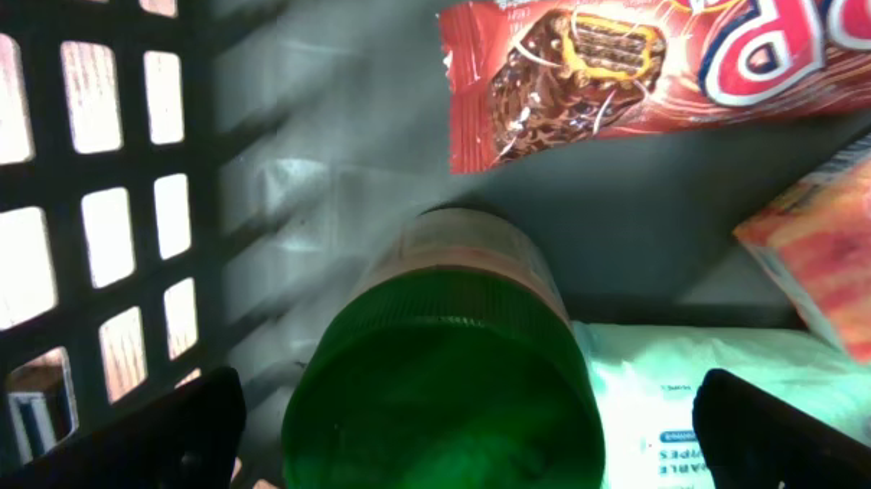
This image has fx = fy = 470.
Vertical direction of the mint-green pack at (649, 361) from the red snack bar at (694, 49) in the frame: down
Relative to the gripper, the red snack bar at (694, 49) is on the right.
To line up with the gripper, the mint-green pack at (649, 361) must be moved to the left in this image.
